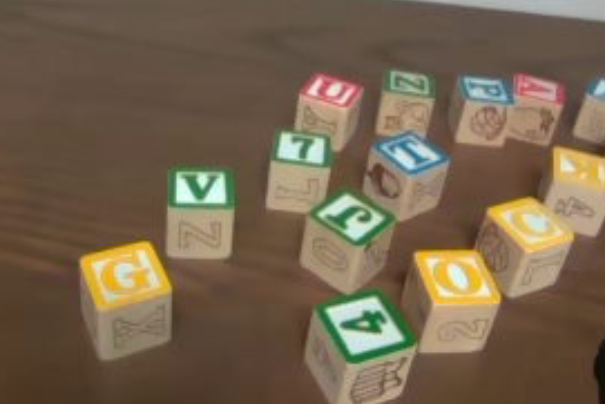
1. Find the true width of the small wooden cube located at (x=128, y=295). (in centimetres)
3.4 cm
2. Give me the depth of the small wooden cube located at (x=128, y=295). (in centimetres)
27.7 cm
